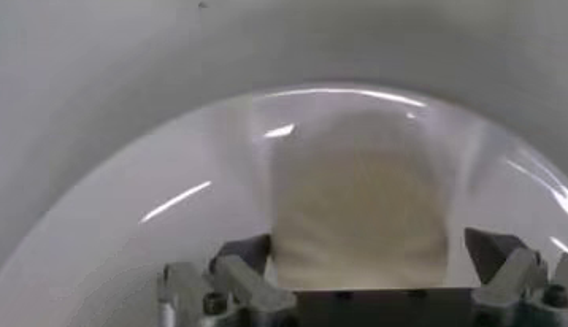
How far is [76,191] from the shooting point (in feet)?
0.767

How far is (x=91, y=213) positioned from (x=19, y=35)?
9.4 centimetres

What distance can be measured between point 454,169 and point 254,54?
111 mm

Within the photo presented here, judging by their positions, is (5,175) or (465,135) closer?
(465,135)

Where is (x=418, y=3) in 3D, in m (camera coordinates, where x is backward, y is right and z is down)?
(-0.256, 0.068, -0.081)

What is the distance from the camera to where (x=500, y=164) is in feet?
0.768

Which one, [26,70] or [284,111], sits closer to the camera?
[284,111]

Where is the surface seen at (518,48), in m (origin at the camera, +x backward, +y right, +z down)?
(-0.255, 0.122, -0.060)

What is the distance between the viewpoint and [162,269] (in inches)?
9.79

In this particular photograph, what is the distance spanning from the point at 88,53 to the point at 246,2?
79 millimetres

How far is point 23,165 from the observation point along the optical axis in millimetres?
260

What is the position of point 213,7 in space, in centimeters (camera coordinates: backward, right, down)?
(-25.9, -3.4, -7.7)

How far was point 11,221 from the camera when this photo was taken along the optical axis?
0.853 ft

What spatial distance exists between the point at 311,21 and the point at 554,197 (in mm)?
145

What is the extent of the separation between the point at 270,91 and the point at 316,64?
3.9cm

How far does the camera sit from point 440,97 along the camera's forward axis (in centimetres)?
25.6

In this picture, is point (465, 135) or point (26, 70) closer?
point (465, 135)

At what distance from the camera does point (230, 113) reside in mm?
233

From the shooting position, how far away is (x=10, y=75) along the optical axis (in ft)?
0.853

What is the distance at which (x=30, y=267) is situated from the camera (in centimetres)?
23.7

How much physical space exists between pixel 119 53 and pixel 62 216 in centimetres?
8.0
